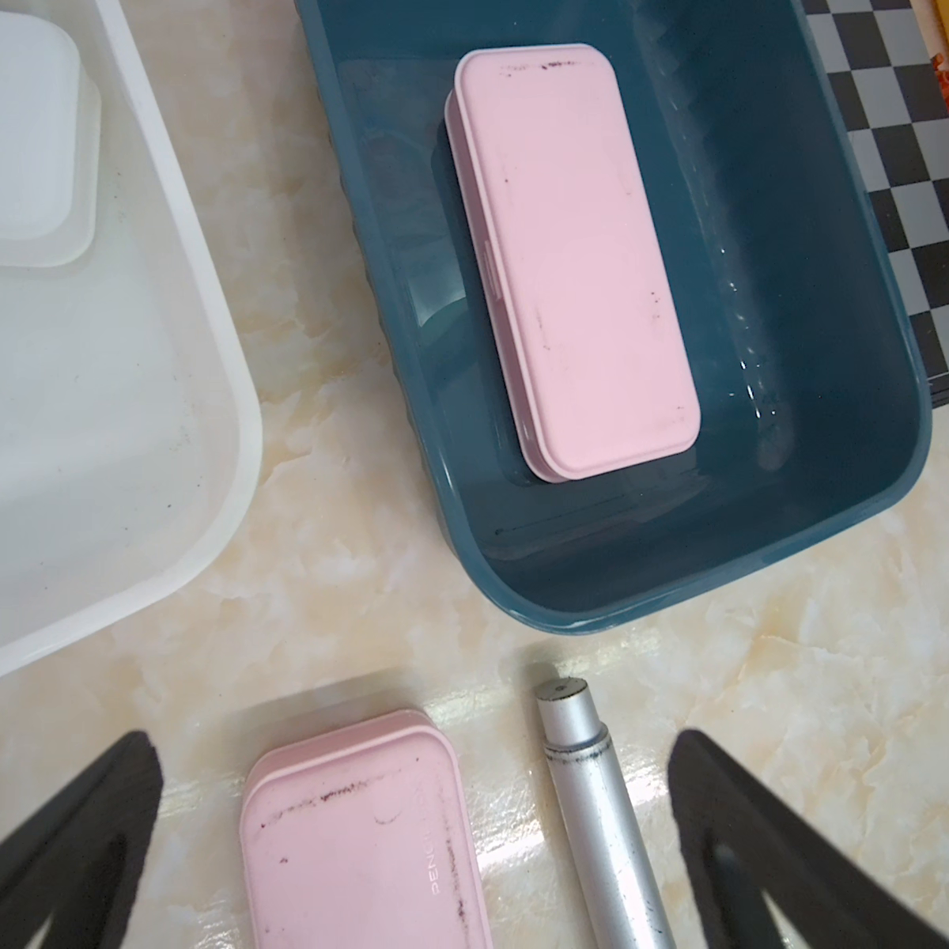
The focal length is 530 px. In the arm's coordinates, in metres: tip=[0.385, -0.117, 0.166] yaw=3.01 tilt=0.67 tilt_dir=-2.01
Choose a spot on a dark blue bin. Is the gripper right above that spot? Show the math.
Dark blue bin: at (806, 456)
Where the gripper would land: (338, 637)
Offset right in the image: about 0.247 m
Offset up in the image: about 0.083 m
Image right, in the arm's axes = (cos(yaw), sin(yaw)) = (cos(3.01), sin(3.01)) = (-0.991, 0.131)
Image up, in the arm's axes = (-sin(yaw), cos(yaw)) = (-0.131, -0.991)
Move = offset right * image right + offset up * image up = 0.247 * (-0.991, 0.131) + 0.083 * (-0.131, -0.991) = (-0.256, -0.050) m
New position = tip + move = (0.385, -0.117) + (-0.256, -0.050) = (0.129, -0.167) m
Length of the move = sqrt((-0.256)^2 + (-0.050)^2) = 0.261 m
Lined up (within 0.02 m)? 0.261 >= 0.02, so no
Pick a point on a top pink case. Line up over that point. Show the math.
Top pink case: at (558, 212)
Where the gripper would land: (338, 637)
Offset right in the image: about 0.095 m
Offset up in the image: about 0.183 m
Image right, in the arm's axes = (cos(yaw), sin(yaw)) = (cos(3.01), sin(3.01)) = (-0.991, 0.131)
Image up, in the arm's axes = (-sin(yaw), cos(yaw)) = (-0.131, -0.991)
Move = offset right * image right + offset up * image up = 0.095 * (-0.991, 0.131) + 0.183 * (-0.131, -0.991) = (-0.118, -0.169) m
New position = tip + move = (0.385, -0.117) + (-0.118, -0.169) = (0.267, -0.286) m
Length of the move = sqrt((-0.118)^2 + (-0.169)^2) = 0.206 m
Already lined up (within 0.02 m)? 0.206 >= 0.02, so no
